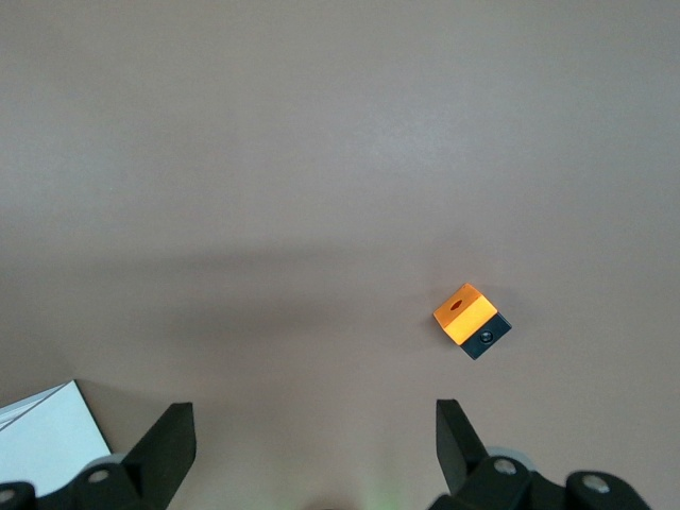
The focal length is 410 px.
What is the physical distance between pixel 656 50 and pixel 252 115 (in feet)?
1.862

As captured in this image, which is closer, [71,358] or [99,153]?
[99,153]

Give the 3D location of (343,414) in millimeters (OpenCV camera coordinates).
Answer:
(2, 256, 664)

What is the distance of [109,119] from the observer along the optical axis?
0.592 meters

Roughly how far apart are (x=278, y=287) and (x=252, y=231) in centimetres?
9.4

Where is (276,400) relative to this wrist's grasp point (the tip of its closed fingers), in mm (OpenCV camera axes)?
(-95, 172, 498)

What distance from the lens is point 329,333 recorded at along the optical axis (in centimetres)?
64.1

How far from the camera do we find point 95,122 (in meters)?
0.593

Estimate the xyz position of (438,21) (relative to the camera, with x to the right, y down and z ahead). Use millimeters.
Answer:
(132, -323, 561)

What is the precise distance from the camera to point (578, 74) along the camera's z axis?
569mm

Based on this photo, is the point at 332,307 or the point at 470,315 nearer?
the point at 470,315

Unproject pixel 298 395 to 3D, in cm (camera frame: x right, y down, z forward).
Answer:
(-7.2, 22.4, 66.0)

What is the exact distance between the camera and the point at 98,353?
653mm

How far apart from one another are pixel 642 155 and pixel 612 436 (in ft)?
1.458

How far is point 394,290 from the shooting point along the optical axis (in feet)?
2.057

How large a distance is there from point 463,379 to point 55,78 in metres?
0.756

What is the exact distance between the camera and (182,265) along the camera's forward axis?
2.056ft

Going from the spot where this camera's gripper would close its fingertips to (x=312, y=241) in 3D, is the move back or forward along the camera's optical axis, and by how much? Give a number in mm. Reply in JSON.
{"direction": "forward", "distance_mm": 453}

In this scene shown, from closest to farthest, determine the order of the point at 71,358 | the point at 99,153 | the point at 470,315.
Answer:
the point at 470,315, the point at 99,153, the point at 71,358

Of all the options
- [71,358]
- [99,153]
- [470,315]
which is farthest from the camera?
[71,358]

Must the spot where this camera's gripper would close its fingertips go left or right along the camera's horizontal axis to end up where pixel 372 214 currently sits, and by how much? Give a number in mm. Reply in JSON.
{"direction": "right", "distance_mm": 55}

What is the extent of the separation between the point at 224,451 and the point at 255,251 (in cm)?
34.3

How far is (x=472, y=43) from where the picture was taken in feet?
1.853

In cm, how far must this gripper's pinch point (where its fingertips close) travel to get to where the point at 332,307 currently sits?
47.0

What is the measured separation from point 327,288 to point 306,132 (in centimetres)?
23.2

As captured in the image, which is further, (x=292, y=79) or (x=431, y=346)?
(x=431, y=346)

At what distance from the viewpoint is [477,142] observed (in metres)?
0.588
